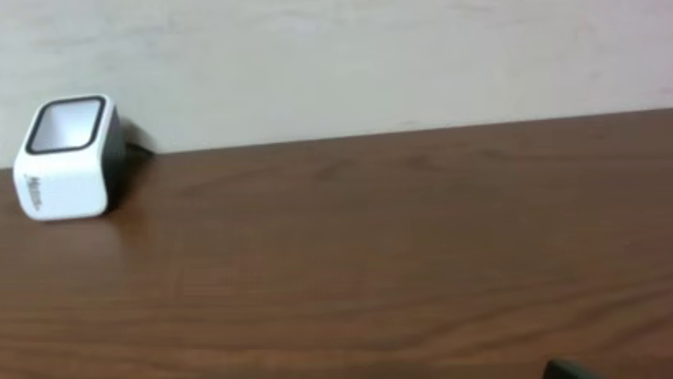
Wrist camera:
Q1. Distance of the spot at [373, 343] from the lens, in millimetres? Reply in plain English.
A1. From the viewpoint of this photo, the spot at [373, 343] is 328 millimetres away.

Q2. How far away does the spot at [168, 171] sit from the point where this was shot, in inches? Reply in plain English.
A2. The spot at [168, 171] is at a depth of 21.7 inches.

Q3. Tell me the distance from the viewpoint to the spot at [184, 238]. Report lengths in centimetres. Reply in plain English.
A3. Looking through the camera, the spot at [184, 238] is about 43.9 centimetres away.

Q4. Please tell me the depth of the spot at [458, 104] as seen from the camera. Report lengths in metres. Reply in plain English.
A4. From the lens, the spot at [458, 104] is about 0.582 metres away.

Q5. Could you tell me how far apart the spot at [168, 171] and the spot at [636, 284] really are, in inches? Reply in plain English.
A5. The distance from the spot at [168, 171] to the spot at [636, 284] is 16.5 inches.

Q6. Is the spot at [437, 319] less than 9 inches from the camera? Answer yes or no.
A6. No.

